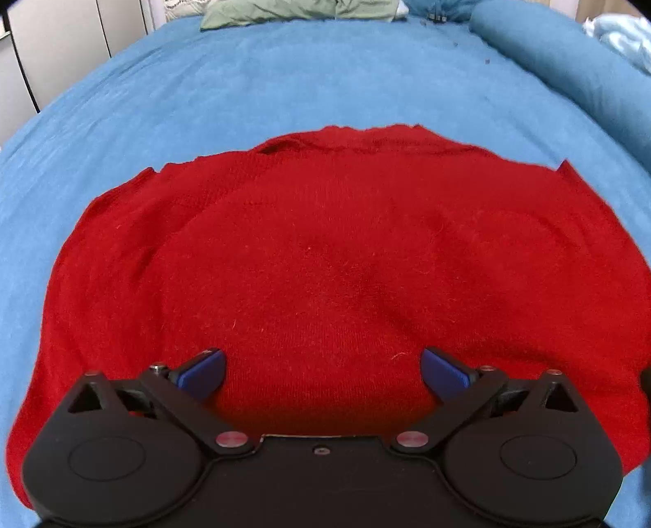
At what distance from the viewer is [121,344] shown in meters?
0.129

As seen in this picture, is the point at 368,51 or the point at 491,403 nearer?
the point at 491,403

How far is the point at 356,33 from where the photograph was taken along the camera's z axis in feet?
1.852

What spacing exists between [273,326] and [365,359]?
0.149ft

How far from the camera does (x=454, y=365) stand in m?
0.103

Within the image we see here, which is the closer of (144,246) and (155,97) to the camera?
(144,246)

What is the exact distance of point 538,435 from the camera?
0.050m

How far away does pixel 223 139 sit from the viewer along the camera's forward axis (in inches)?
9.94

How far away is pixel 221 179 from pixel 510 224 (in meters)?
0.204

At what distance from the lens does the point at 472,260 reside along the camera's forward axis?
0.157 metres

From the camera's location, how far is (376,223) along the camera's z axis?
177 millimetres

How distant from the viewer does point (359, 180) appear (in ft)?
0.665

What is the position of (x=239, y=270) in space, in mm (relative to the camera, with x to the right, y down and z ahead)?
(-46, 3, 157)

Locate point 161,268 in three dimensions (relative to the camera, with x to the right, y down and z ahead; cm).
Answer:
(-9.3, 0.1, 15.7)

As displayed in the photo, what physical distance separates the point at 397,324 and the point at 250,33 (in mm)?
817

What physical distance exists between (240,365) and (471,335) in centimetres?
11.0

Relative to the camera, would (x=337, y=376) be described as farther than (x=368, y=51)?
No

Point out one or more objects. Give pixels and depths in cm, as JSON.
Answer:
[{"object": "bed", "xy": [285, 79], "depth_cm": 35.1}, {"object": "red sweater", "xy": [326, 263], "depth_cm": 15.9}]
